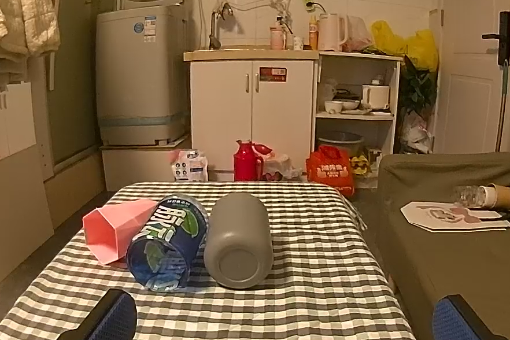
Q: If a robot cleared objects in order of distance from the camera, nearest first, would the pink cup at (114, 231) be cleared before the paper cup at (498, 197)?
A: Yes
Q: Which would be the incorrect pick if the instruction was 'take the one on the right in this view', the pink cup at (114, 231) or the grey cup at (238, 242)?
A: The pink cup
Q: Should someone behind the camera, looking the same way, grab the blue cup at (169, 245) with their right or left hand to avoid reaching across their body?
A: Left
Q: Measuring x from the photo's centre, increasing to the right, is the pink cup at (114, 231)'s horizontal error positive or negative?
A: Negative
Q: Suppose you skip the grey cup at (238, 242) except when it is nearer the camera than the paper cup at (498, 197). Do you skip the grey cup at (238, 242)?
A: No
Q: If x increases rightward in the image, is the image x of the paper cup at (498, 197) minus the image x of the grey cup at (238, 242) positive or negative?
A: Positive
